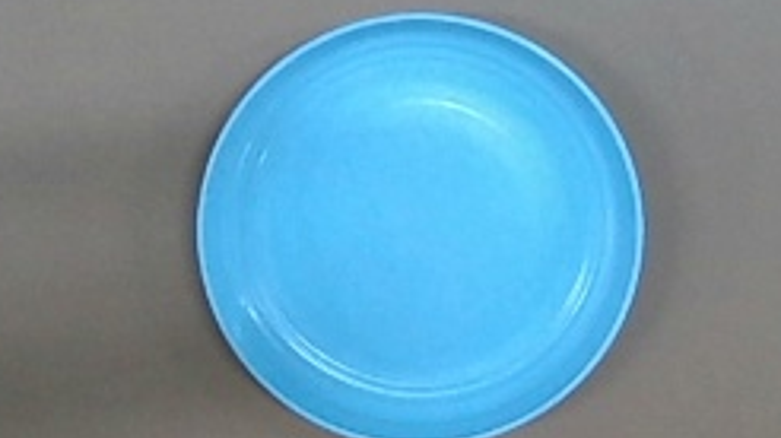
(1) Is the blue plate small enough across to fit a 30 cm opening?
Solution: Yes.
(2) If I'm looking through this camera, how far away is the blue plate?
Solution: Around 56.2 cm.
